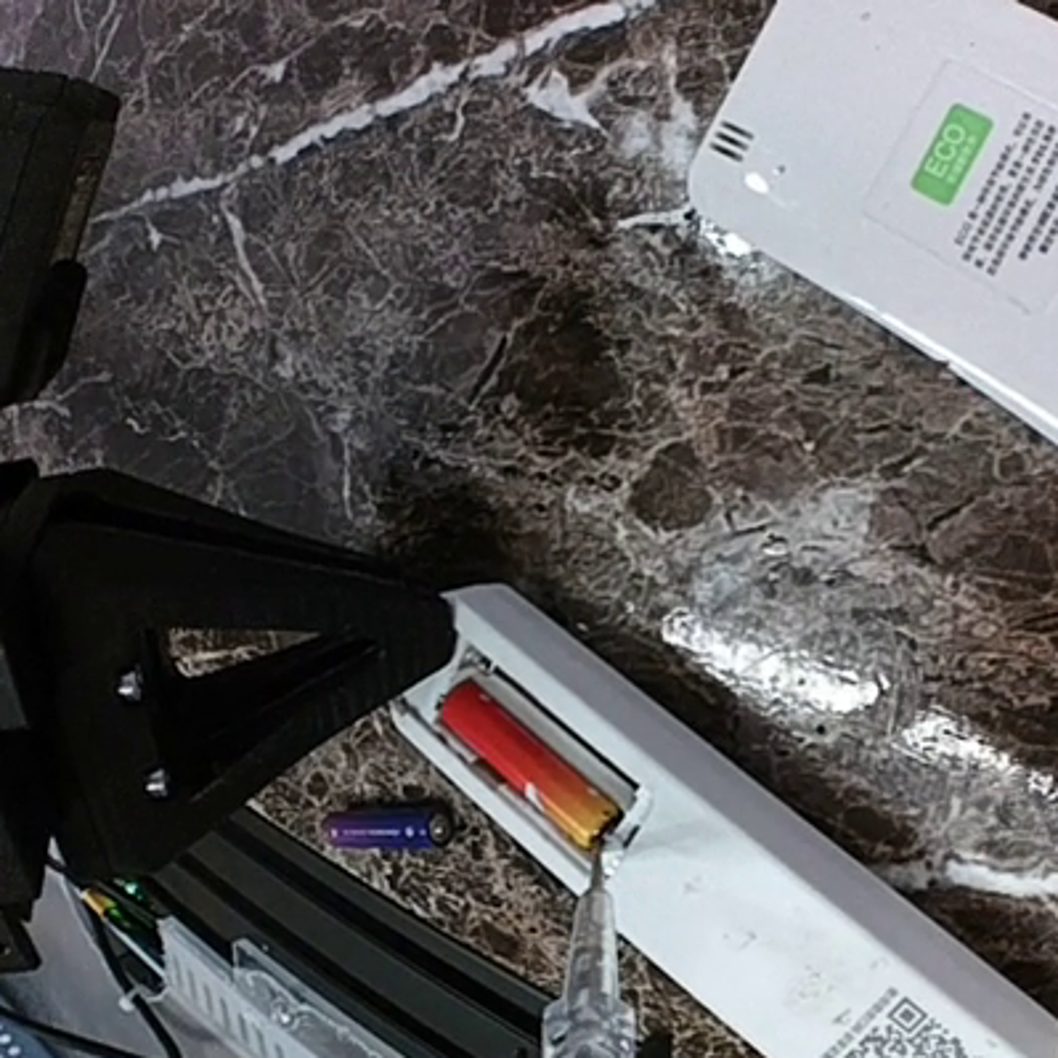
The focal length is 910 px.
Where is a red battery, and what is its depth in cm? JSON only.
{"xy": [475, 717], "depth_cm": 18.0}
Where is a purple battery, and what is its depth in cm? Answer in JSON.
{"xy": [414, 828], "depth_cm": 21.4}
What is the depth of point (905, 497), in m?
0.14
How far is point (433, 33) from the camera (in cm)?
17.0
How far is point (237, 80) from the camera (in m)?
0.21
